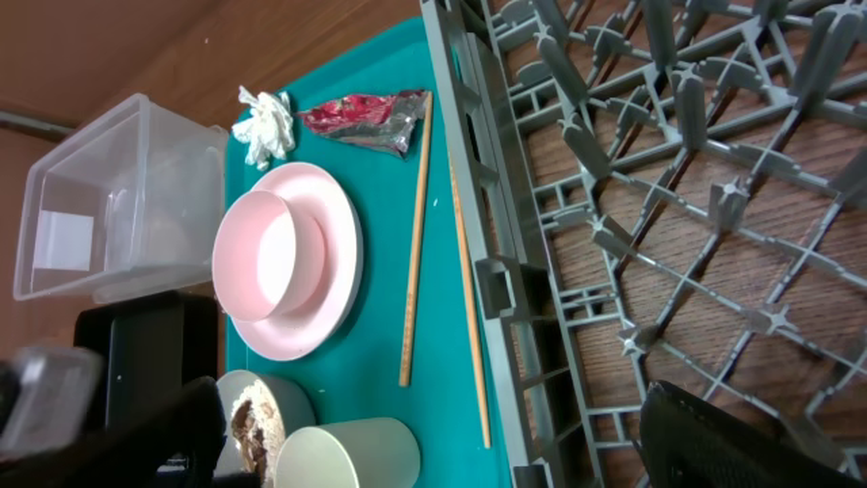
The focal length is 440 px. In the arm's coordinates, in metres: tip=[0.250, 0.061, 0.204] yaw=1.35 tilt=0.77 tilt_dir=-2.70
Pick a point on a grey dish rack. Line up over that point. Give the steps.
Grey dish rack: pixel (495, 110)
Going straight down, the gripper lands at: (603, 343)
Gap right in the picture ≈ -0.051 m
Gap up in the picture ≈ 0.148 m
Picture right, in the arm's axes = (cos(yaw), sin(yaw)) = (cos(1.35), sin(1.35)) = (0.219, 0.976)
Picture up, in the arm's axes = (-sin(yaw), cos(yaw)) = (-0.976, 0.219)
Move = gap right × picture right + gap up × picture up = -0.051 × (0.219, 0.976) + 0.148 × (-0.976, 0.219) = (-0.156, -0.017) m
Goal = tip + move = (0.250, 0.061) + (-0.156, -0.017) = (0.094, 0.044) m
Length of the move = √((-0.156)² + (-0.017)²) = 0.157 m
Lined up to begin with (within 0.02 m)? 0.157 ≥ 0.02, so no
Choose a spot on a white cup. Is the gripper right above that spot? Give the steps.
White cup: pixel (359, 453)
Going straight down, the gripper lands at: (603, 343)
Gap right in the picture ≈ -0.136 m
Gap up in the picture ≈ -0.069 m
Picture right, in the arm's axes = (cos(yaw), sin(yaw)) = (cos(1.35), sin(1.35)) = (0.219, 0.976)
Picture up, in the arm's axes = (-sin(yaw), cos(yaw)) = (-0.976, 0.219)
Move = gap right × picture right + gap up × picture up = -0.136 × (0.219, 0.976) + (-0.069) × (-0.976, 0.219) = (0.038, -0.148) m
Goal = tip + move = (0.250, 0.061) + (0.038, -0.148) = (0.288, -0.087) m
Length of the move = √(0.038² + (-0.148)²) = 0.153 m
Lined up (within 0.02 m)? 0.153 ≥ 0.02, so no
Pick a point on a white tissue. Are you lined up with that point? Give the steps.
White tissue: pixel (263, 130)
Going straight down, the gripper lands at: (603, 343)
Gap right in the picture ≈ -0.311 m
Gap up in the picture ≈ 0.198 m
Picture right, in the arm's axes = (cos(yaw), sin(yaw)) = (cos(1.35), sin(1.35)) = (0.219, 0.976)
Picture up, in the arm's axes = (-sin(yaw), cos(yaw)) = (-0.976, 0.219)
Move = gap right × picture right + gap up × picture up = -0.311 × (0.219, 0.976) + 0.198 × (-0.976, 0.219) = (-0.261, -0.260) m
Goal = tip + move = (0.250, 0.061) + (-0.261, -0.260) = (-0.011, -0.199) m
Length of the move = √((-0.261)² + (-0.260)²) = 0.368 m
Lined up (within 0.02 m)? 0.368 ≥ 0.02, so no
